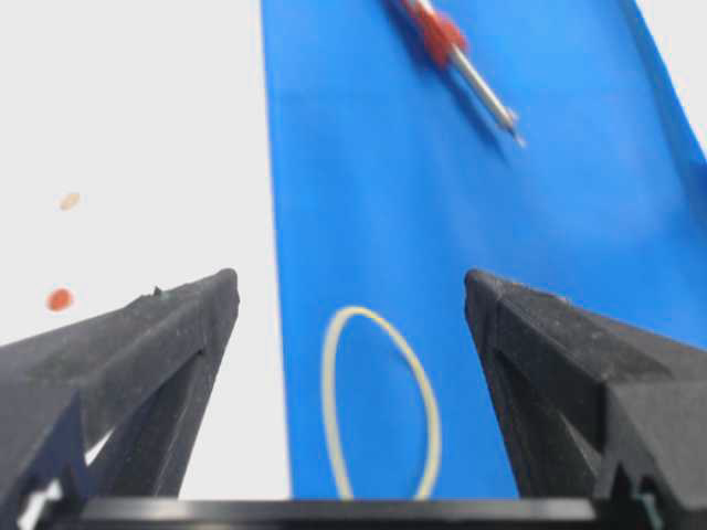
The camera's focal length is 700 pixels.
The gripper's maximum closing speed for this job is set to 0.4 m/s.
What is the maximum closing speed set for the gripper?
0.4 m/s
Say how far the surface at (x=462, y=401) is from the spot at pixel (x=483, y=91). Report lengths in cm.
Approx. 21 cm.
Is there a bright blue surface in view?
Yes, a bright blue surface is in view.
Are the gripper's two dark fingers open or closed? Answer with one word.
Open
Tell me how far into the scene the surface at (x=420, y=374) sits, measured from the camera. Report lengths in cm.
Approx. 39 cm.
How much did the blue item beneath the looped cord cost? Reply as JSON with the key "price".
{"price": "can't tell from the photo"}
